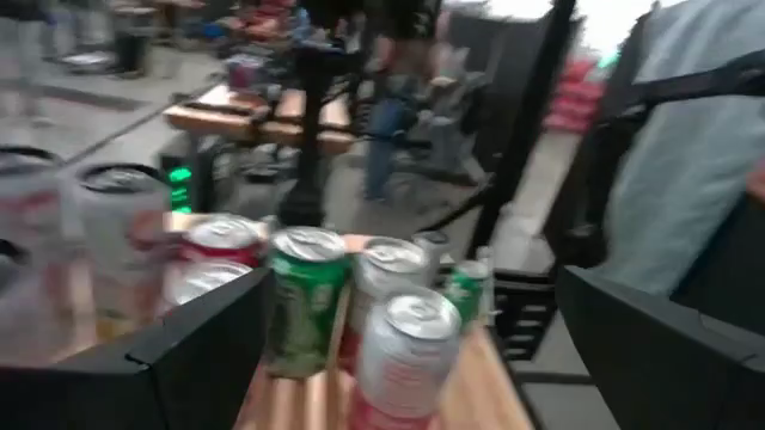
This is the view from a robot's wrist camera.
1. the 3d offset from hand to the cans at (304, 298) in hand frame
A. 7cm left, 10cm up, 16cm forward
B. 7cm right, 10cm down, 16cm forward
C. 7cm right, 10cm up, 16cm forward
D. 7cm left, 10cm down, 16cm forward
D
